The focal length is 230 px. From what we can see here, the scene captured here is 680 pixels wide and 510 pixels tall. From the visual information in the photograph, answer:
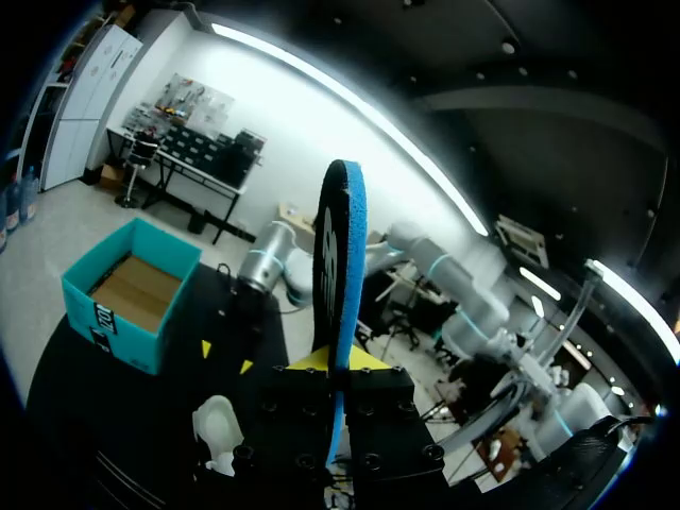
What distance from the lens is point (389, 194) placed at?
3433 mm

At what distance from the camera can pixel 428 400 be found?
2.23 meters

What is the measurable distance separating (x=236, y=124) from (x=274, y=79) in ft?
2.72

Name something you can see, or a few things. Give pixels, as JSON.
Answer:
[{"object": "insole", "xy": [342, 267]}]

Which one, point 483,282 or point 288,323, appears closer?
point 288,323

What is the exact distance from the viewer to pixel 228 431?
29.9 cm

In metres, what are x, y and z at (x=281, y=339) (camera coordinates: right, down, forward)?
(-0.218, 0.286, 0.764)

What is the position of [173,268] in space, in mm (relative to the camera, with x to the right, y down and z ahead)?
(-571, 25, 613)

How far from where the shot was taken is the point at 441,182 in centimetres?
326.0

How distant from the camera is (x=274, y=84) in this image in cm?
223.1

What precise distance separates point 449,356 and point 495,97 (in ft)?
13.57

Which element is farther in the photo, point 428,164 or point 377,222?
point 377,222

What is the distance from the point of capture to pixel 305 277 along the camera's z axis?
20.94 inches

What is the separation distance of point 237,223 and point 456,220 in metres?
4.01

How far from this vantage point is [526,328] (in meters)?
4.86

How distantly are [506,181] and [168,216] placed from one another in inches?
204.09

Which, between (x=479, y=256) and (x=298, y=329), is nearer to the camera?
(x=298, y=329)

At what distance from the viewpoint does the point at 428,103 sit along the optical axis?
2144 mm
